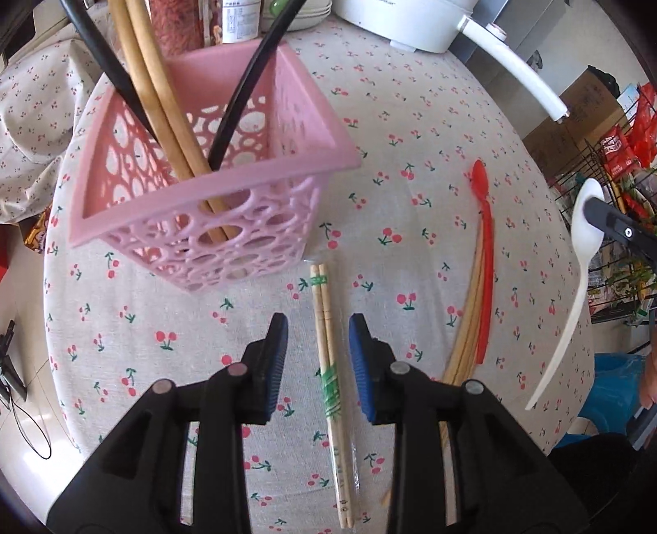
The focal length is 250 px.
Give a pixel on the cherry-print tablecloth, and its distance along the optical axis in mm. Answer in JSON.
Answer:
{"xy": [431, 123], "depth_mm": 219}

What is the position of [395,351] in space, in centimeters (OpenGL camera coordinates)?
(4.8, -5.8, -14.4)

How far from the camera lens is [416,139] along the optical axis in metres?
0.204

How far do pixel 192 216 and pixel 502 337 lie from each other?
223 mm

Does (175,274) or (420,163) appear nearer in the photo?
(175,274)

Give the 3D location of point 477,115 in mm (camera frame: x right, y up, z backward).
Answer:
(216, 192, -250)

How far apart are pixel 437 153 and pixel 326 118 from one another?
192mm

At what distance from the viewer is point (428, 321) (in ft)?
0.502

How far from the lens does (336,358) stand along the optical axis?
137 mm

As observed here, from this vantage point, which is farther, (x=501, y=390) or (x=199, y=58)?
(x=501, y=390)

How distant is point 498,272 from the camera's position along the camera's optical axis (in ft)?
0.581

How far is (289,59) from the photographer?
68 millimetres

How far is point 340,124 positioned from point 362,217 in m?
0.111

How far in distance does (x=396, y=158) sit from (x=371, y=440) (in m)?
0.209

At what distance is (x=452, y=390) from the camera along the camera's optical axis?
0.068 m

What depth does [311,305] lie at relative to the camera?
0.144m

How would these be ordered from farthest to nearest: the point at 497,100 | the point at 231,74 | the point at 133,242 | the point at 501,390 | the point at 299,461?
the point at 497,100 > the point at 501,390 > the point at 299,461 > the point at 231,74 > the point at 133,242

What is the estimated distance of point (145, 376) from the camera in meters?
0.112
